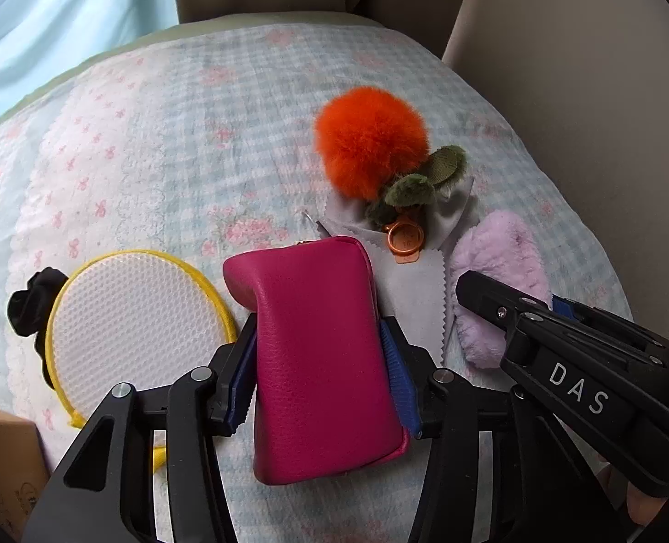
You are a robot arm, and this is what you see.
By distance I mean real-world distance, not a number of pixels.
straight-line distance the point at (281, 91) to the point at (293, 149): 8 cm.
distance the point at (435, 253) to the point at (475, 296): 4 cm.
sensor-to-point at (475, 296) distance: 12 cm.
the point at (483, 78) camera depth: 40 cm.
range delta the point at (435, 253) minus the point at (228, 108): -5 cm.
